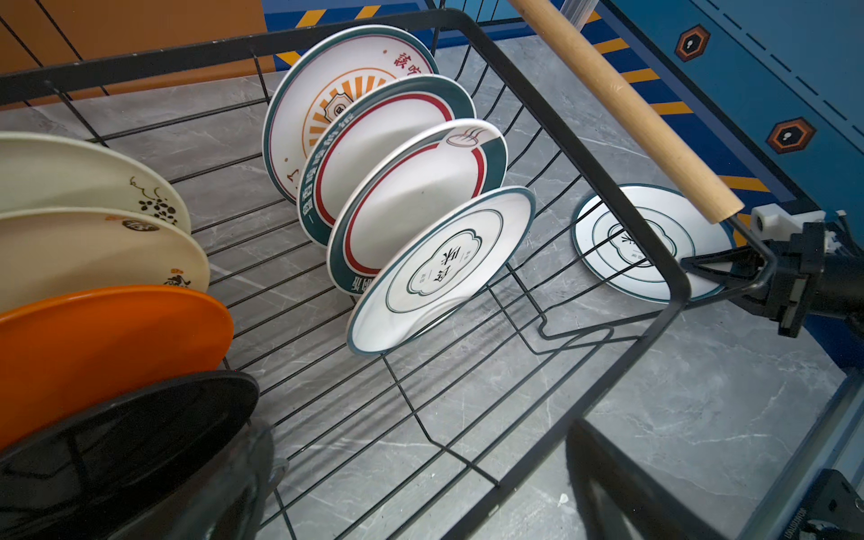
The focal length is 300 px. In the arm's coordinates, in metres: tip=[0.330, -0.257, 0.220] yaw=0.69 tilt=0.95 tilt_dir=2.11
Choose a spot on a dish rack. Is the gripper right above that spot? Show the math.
Dish rack: pixel (541, 313)
Spot straight below the gripper: (369, 433)
Error right in the picture ~ 0.180 m
Error up in the picture ~ 0.110 m
Picture right, in the arm's axes = (cos(yaw), sin(yaw)) = (cos(0.69), sin(0.69)) = (0.771, 0.637)
Picture up, in the arm's axes = (-sin(yaw), cos(yaw)) = (-0.637, 0.771)
Move = error right * picture right + error up * picture up = 0.180 * (0.771, 0.637) + 0.110 * (-0.637, 0.771) = (0.069, 0.199) m
New position = tip + move = (0.330, -0.257) + (0.069, 0.199) = (0.399, -0.058) m
Length of the move = sqrt(0.069**2 + 0.199**2) = 0.211 m
Lined up (within 0.02 m)? 0.211 >= 0.02, so no
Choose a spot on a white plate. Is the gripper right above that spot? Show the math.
White plate: pixel (370, 55)
Spot straight below the gripper: (369, 433)
Error right in the picture ~ -0.027 m
Error up in the picture ~ 0.242 m
Picture right, in the arm's axes = (cos(yaw), sin(yaw)) = (cos(0.69), sin(0.69)) = (0.771, 0.637)
Picture up, in the arm's axes = (-sin(yaw), cos(yaw)) = (-0.637, 0.771)
Move = error right * picture right + error up * picture up = -0.027 * (0.771, 0.637) + 0.242 * (-0.637, 0.771) = (-0.175, 0.169) m
New position = tip + move = (0.330, -0.257) + (-0.175, 0.169) = (0.155, -0.088) m
Length of the move = sqrt((-0.175)**2 + 0.169**2) = 0.243 m
Lined up (within 0.02 m)? 0.243 >= 0.02, so no
